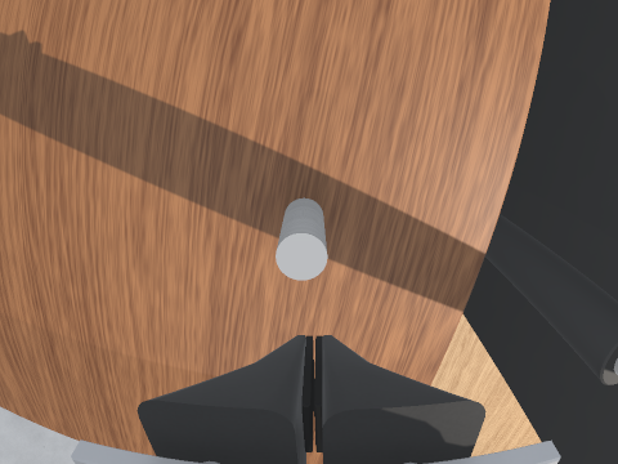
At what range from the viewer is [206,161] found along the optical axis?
0.263 metres

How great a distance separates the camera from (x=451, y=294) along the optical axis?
0.985 feet

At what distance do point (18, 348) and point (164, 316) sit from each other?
8.84 inches

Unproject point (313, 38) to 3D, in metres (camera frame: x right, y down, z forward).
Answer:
(0.002, -0.133, 0.233)

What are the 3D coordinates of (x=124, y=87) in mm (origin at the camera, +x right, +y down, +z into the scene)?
(-140, -108, 243)

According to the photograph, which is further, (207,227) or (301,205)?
(207,227)

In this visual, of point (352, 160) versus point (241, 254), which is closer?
point (352, 160)

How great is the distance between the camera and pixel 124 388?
343 millimetres

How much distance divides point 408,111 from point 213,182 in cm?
15.1

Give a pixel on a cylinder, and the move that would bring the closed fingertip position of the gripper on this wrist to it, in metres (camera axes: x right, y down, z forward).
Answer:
[301, 241], offset (-0.005, -0.032, 0.100)

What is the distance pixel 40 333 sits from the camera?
1.059 feet

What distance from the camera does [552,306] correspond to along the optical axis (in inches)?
17.13

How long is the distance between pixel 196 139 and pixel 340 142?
0.104 metres

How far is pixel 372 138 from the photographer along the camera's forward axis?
25.7 cm

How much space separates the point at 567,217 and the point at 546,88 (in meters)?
0.328

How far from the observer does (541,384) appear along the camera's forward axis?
22.74 inches

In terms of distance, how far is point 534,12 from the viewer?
8.55 inches
